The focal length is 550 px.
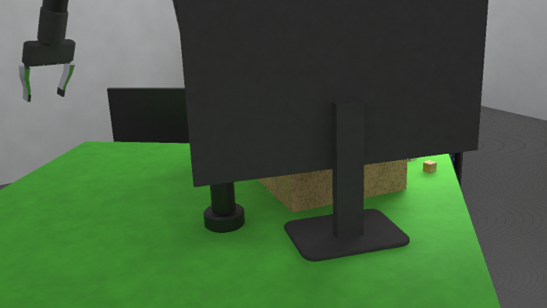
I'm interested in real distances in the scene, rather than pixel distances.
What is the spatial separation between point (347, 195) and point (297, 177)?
0.581 ft

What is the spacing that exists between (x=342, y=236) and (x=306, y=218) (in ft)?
0.39

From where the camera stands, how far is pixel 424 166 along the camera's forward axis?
1.43 m

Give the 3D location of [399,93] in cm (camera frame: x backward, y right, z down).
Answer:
(-104.8, 24.1, -11.6)

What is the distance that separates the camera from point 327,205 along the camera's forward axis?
125.3 cm

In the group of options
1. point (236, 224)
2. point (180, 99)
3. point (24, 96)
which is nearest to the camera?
point (236, 224)

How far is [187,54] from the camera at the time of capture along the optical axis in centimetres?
92.5

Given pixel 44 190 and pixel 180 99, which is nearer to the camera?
pixel 44 190

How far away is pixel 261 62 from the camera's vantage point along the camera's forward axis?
962 millimetres

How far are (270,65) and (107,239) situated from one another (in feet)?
1.66

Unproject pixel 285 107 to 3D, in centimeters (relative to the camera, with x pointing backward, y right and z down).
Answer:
(-99.7, 2.1, -8.5)

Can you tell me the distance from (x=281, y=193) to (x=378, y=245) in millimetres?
305

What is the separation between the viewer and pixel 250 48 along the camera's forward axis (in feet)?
3.11

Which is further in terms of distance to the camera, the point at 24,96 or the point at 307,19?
the point at 24,96

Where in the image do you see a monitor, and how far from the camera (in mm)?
[332,83], 1006 mm

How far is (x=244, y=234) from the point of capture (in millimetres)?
1134

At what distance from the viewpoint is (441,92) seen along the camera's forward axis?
3.513 feet

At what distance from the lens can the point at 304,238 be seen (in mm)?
1085
